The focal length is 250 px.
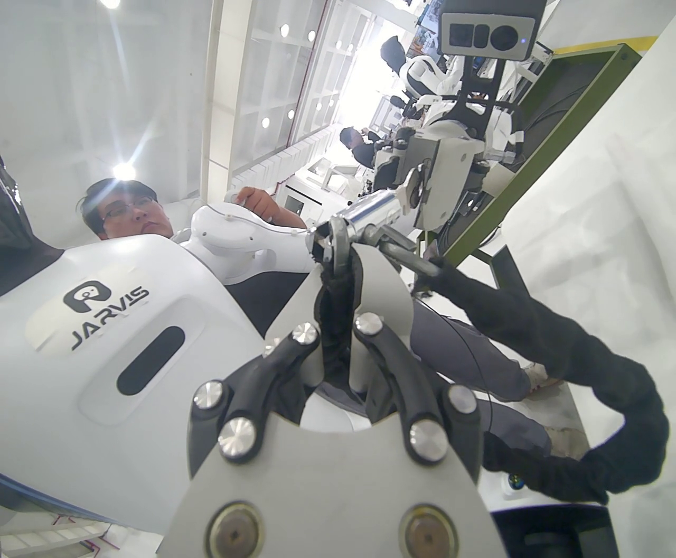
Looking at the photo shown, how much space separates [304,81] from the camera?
5604mm

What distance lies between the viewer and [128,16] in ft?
7.964

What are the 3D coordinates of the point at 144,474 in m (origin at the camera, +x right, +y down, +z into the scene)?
(-0.165, 0.175, 0.200)

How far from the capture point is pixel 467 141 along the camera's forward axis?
18.7cm

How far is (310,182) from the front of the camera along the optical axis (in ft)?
21.058

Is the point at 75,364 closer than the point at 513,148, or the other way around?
the point at 75,364

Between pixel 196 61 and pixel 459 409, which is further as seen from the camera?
pixel 196 61

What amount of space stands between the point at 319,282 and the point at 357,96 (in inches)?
292.84

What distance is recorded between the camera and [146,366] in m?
0.219

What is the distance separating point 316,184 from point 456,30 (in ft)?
21.638

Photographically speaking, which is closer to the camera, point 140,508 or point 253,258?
point 140,508

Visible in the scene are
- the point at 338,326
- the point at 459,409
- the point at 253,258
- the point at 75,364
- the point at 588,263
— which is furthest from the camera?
the point at 253,258

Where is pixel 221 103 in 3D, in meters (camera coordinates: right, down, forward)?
(-1.882, -2.700, 3.963)

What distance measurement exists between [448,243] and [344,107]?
7033 mm

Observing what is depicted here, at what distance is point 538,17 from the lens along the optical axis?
0.453ft

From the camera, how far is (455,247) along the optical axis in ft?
2.357

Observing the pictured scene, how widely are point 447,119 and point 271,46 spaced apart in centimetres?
571.6

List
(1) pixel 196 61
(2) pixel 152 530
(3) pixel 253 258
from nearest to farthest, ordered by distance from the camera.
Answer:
(2) pixel 152 530
(3) pixel 253 258
(1) pixel 196 61

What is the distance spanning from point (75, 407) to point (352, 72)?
7682mm

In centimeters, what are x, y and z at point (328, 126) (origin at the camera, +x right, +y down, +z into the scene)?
(-22.4, -389.5, 679.3)

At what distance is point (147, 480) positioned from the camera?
20.1 cm

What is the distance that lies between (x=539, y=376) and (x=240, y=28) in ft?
16.711

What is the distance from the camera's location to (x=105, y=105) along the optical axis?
2.757m
